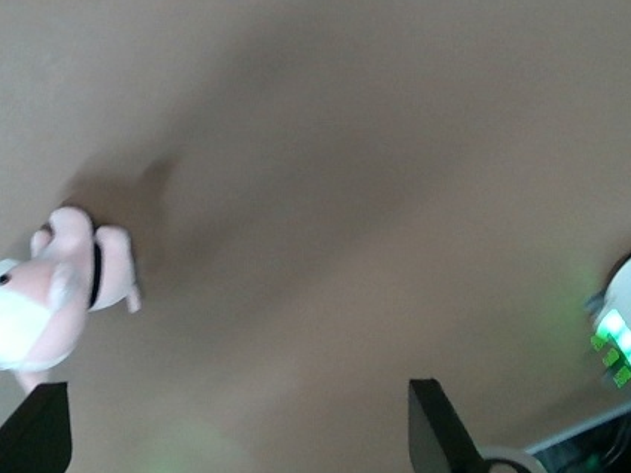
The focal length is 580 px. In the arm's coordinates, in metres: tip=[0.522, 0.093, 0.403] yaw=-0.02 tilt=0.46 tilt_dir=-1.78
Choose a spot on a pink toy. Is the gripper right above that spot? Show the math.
Pink toy: pixel (24, 311)
Going straight down, the gripper lands at: (301, 1)
Error right in the image ≈ -0.243 m
Error up in the image ≈ -0.244 m
Image right, in the arm's axes = (cos(yaw), sin(yaw)) = (cos(-0.02), sin(-0.02)) = (1.000, -0.020)
Image up, in the arm's axes = (-sin(yaw), cos(yaw)) = (0.020, 1.000)
Move = error right × image right + error up × image up = -0.243 × (1.000, -0.020) + (-0.244) × (0.020, 1.000) = (-0.248, -0.239) m
Target = tip + move = (0.522, 0.093) + (-0.248, -0.239) = (0.274, -0.146) m
Distance to move = √((-0.248)² + (-0.239)²) = 0.344 m
Lined up (within 0.02 m)? 0.344 ≥ 0.02, so no
